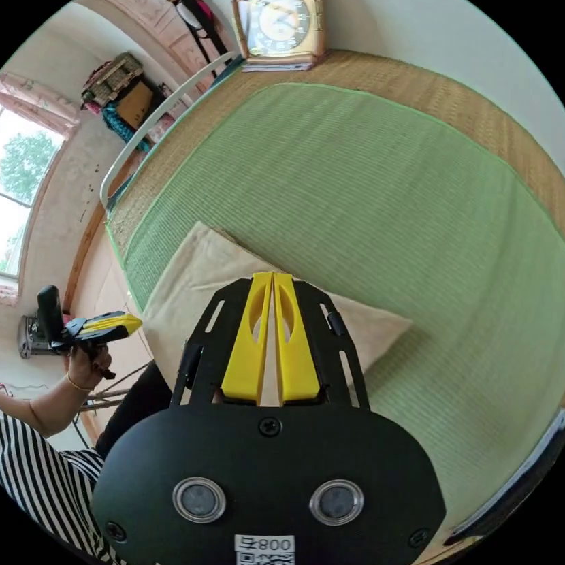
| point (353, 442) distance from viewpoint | 4 cm. |
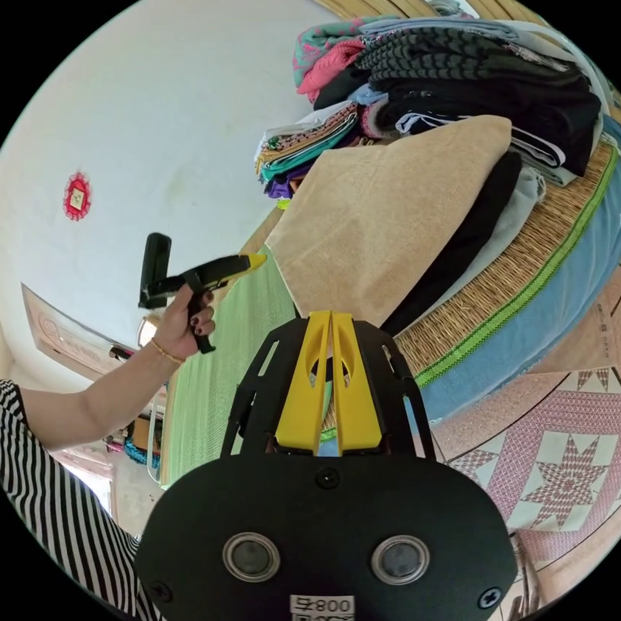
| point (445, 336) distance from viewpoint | 20 cm. |
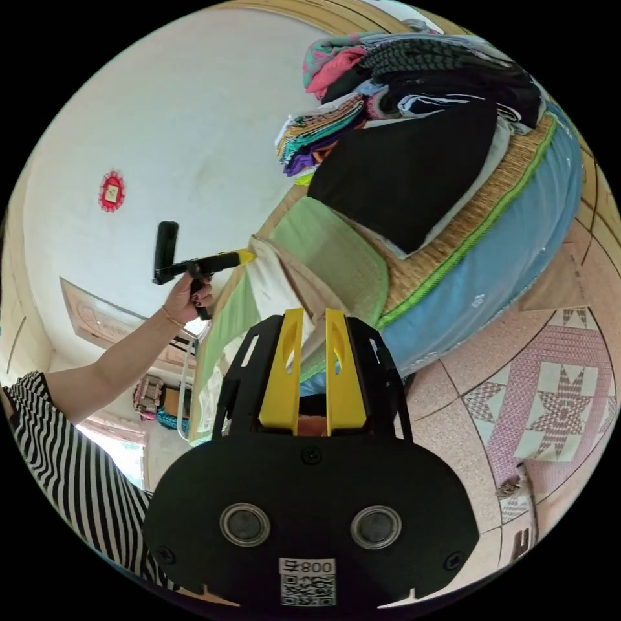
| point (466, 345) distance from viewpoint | 62 cm. |
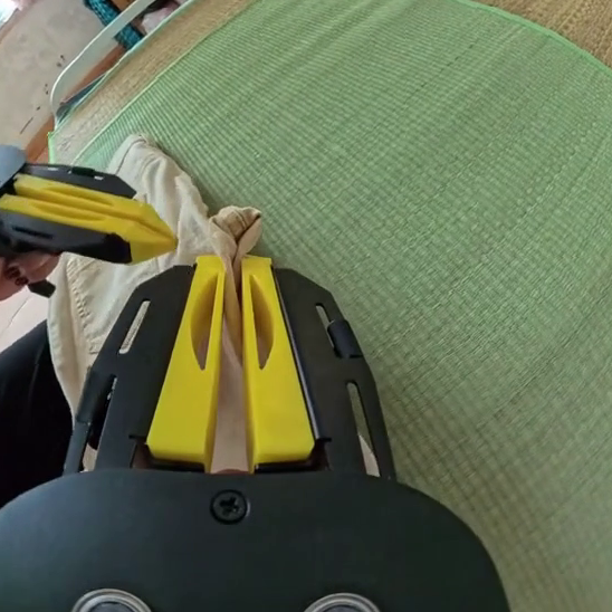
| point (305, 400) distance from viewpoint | 8 cm. |
